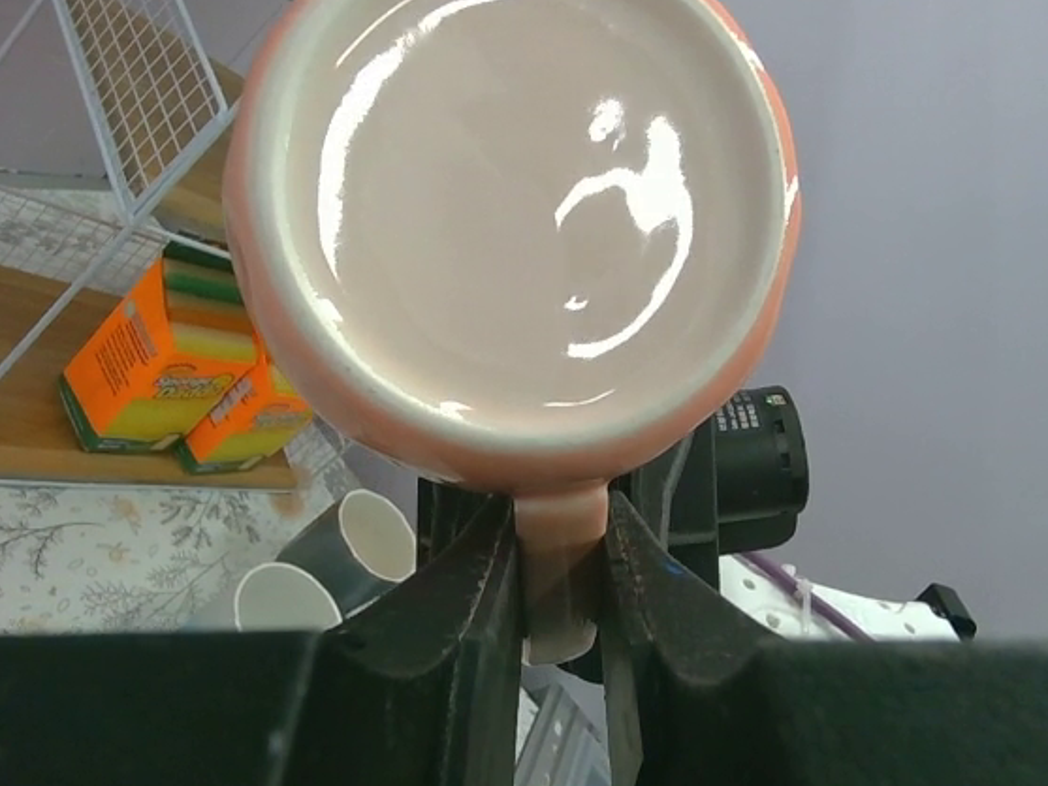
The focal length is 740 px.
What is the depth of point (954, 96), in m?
0.615
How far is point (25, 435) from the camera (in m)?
0.501
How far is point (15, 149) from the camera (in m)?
0.642
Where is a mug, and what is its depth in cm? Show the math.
Location: (514, 196)
Edge pixels: (328, 418), (755, 55)
Apparent size = √((755 - 328)² + (418 - 55)²) = 560 px
True size ≈ 8.1 cm
Distance from the camera = focal length × true size / apparent size = 740 × 8.1 / 560 = 10.7 cm
